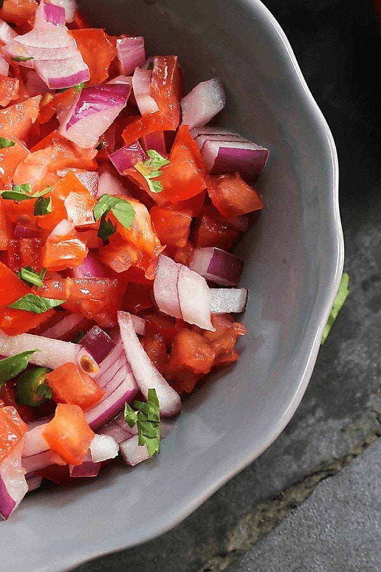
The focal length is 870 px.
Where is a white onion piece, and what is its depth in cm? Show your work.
Pixel: (147, 368)
Edges: (117, 313), (173, 414)
Apparent span = sqrt((173 - 117)^2 + (414 - 313)^2) = 115 px
Physical span: about 2.9 cm
Depth = focal length * physical span / apparent span = 870 * 2.9 / 115 = 21.9 cm
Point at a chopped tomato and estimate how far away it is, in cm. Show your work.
Pixel: (163, 100)
Edges: (129, 144), (176, 57)
Apparent span = sqrt((176 - 129)^2 + (144 - 57)^2) = 99 px
Physical span: about 2.6 cm
Depth = focal length * physical span / apparent span = 870 * 2.6 / 99 = 22.8 cm
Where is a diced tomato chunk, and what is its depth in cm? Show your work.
Pixel: (68, 433)
Edges: (63, 403), (74, 464)
Apparent span = sqrt((74 - 63)^2 + (464 - 403)^2) = 62 px
Physical span: about 1.5 cm
Depth = focal length * physical span / apparent span = 870 * 1.5 / 62 = 21.0 cm
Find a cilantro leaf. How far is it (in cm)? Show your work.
Pixel: (336, 305)
Edges: (322, 345), (348, 275)
Apparent span = sqrt((348 - 322)^2 + (345 - 275)^2) = 75 px
Physical span: about 2.5 cm
Depth = focal length * physical span / apparent span = 870 * 2.5 / 75 = 29.0 cm
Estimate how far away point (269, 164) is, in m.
0.231
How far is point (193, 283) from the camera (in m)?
0.225
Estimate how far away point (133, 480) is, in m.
0.224
